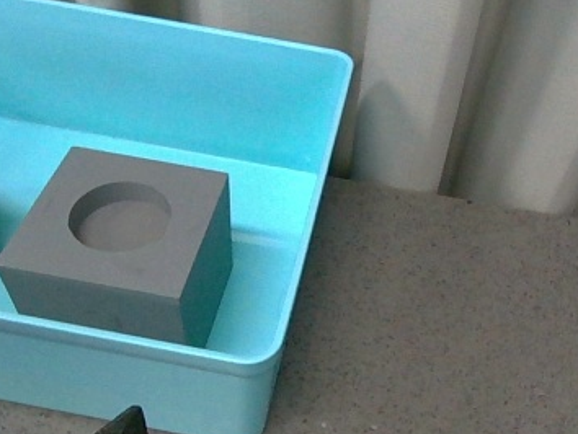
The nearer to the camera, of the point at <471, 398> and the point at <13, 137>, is the point at <471, 398>.
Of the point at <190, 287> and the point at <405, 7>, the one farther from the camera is the point at <405, 7>.
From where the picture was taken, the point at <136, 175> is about 363 mm away.
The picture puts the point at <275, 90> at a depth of 449 mm.
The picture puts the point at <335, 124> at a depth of 371 mm.
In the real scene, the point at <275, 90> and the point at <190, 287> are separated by 180 mm, point to point.
